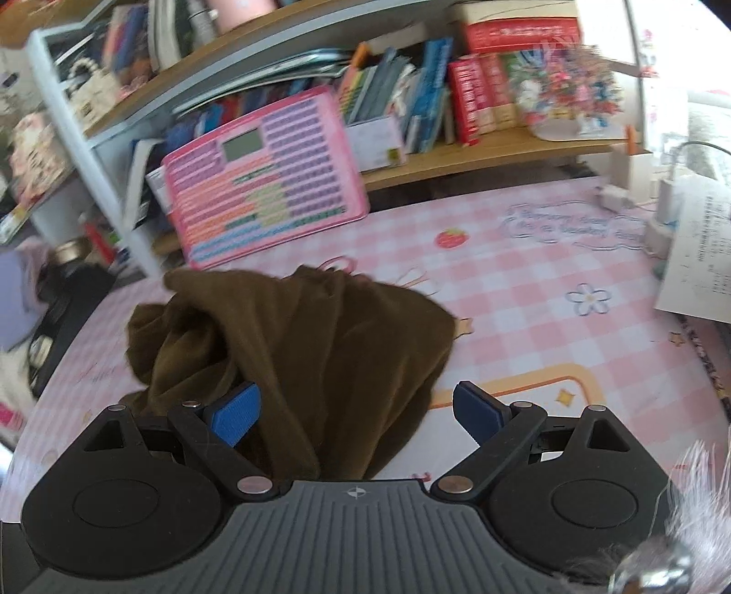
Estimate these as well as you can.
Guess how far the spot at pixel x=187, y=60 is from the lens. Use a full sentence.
The camera sees the spot at pixel x=187, y=60 at a depth of 349 millimeters.
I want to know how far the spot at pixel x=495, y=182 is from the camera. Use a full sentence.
From the look of it, the spot at pixel x=495, y=182 is 469 millimeters from the camera.
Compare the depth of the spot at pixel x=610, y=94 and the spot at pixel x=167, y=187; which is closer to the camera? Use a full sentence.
Looking at the spot at pixel x=610, y=94 and the spot at pixel x=167, y=187, what sits nearer the lens is the spot at pixel x=610, y=94.
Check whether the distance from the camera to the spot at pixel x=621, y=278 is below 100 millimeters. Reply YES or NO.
NO
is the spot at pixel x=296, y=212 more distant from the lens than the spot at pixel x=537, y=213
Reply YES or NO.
YES
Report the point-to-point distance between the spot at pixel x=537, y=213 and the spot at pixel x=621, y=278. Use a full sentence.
The spot at pixel x=537, y=213 and the spot at pixel x=621, y=278 sit about 147 millimeters from each other.
